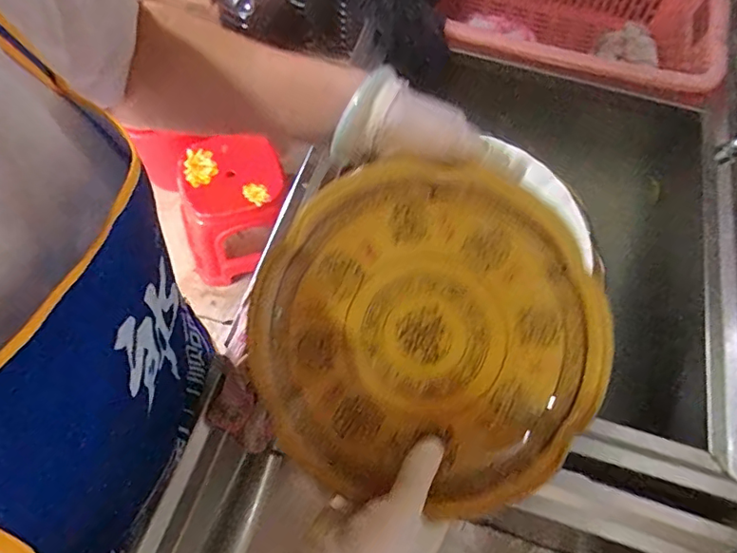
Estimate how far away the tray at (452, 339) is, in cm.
39.2
